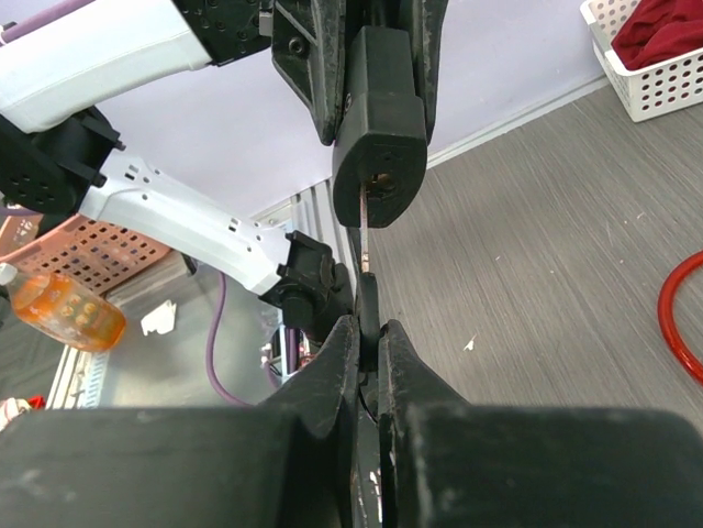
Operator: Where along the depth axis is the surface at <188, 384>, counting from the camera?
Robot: 27.4 in
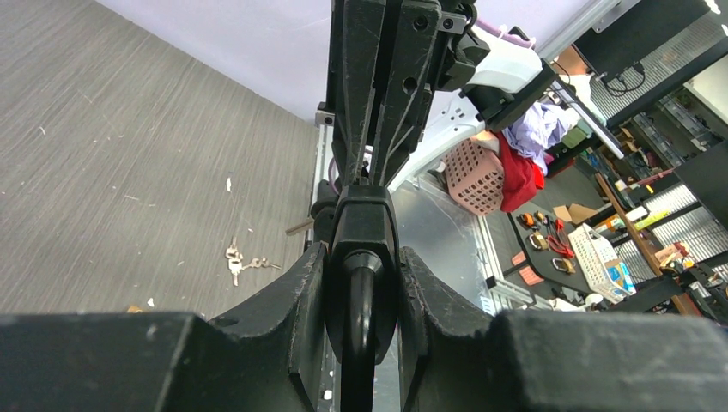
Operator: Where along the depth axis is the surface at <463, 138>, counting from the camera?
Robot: 22.8 in
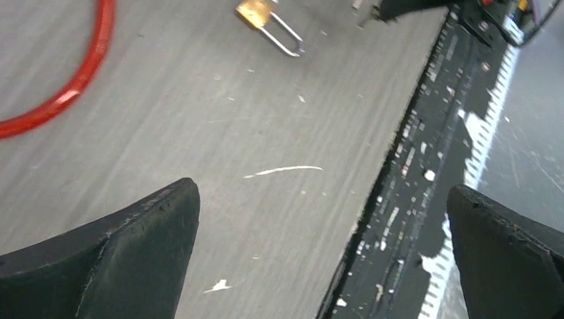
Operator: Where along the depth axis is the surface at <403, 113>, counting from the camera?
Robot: 18.4 in
